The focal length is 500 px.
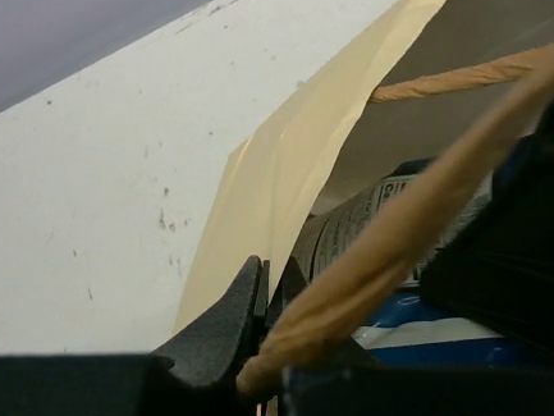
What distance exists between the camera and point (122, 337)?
0.437m

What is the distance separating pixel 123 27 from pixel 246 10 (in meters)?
0.159

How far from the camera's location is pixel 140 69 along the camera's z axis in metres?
0.554

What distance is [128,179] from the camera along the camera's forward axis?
50.1 cm

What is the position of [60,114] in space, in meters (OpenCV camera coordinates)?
(-0.242, -0.105, 0.566)

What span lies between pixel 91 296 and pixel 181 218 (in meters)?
0.109

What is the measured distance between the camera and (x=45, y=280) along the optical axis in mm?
487

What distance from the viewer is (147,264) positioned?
45.7 centimetres

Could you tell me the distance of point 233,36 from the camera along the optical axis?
529 mm

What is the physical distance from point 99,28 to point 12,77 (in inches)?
4.95

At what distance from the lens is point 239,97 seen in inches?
19.51

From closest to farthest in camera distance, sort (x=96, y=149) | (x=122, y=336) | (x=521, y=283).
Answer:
(x=521, y=283)
(x=122, y=336)
(x=96, y=149)

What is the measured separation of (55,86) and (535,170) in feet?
1.858

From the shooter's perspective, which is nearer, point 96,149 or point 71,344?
point 71,344

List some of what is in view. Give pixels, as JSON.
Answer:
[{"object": "twisted paper handle", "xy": [456, 173]}]

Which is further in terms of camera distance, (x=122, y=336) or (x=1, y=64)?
(x=1, y=64)

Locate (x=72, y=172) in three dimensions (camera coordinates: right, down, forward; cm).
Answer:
(-21.4, -3.7, 52.9)

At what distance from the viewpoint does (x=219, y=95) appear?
50.5 centimetres
